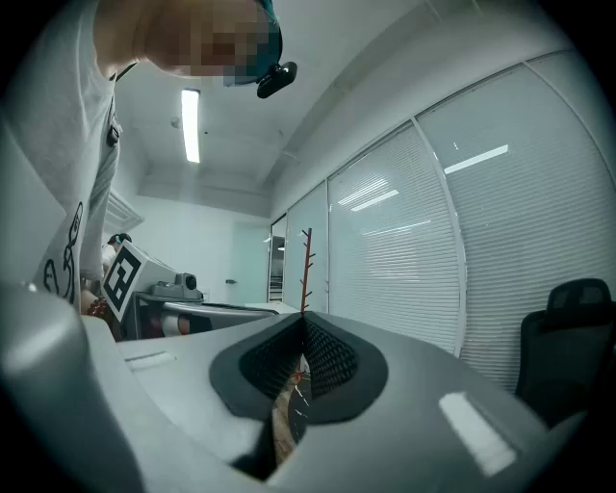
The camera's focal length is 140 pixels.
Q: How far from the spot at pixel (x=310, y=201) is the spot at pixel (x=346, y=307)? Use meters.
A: 1.55 meters
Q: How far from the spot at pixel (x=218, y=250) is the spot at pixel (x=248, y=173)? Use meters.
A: 2.02 meters
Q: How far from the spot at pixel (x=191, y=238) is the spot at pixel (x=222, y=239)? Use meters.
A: 0.71 meters
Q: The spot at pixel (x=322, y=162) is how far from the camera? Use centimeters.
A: 198 centimeters
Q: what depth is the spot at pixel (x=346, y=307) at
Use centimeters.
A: 130 centimeters
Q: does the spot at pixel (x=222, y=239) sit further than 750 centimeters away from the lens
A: no
